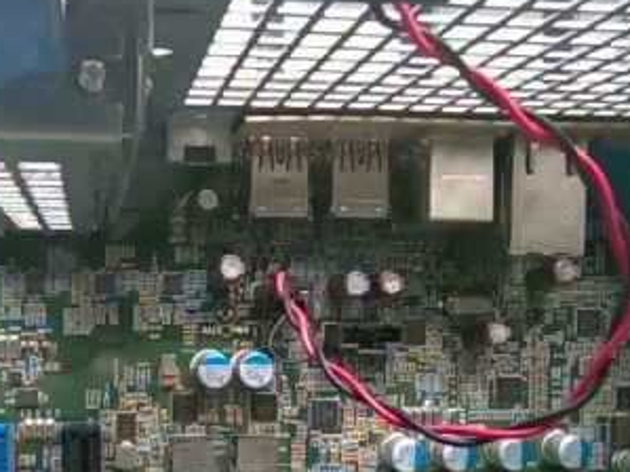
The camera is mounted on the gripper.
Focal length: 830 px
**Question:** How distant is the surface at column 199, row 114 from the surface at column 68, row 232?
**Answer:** Just about 4.5 centimetres.

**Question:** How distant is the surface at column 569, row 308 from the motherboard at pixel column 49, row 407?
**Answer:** Just about 13.2 centimetres.

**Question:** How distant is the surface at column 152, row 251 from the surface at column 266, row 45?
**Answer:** Just about 8.1 centimetres.

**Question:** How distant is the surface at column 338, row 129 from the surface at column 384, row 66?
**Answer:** Just about 3.8 centimetres.

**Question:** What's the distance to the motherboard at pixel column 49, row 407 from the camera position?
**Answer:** Around 18.5 centimetres.

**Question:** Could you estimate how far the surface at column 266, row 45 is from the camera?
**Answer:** It's 12.7 centimetres away.

